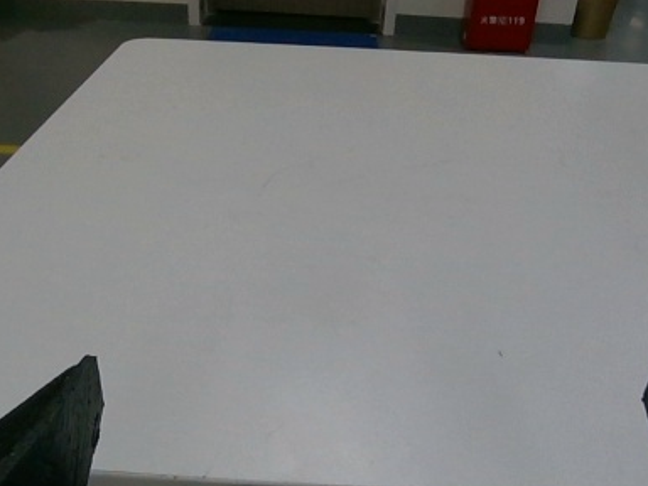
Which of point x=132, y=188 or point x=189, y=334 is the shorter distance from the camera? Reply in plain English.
Closer: point x=189, y=334
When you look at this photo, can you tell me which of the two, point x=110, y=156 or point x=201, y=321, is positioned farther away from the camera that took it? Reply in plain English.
It would be point x=110, y=156.
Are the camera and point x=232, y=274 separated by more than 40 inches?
Nope
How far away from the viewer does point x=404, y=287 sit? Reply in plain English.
Approximately 14.8 inches.
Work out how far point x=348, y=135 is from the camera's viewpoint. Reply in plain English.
Approximately 22.4 inches.
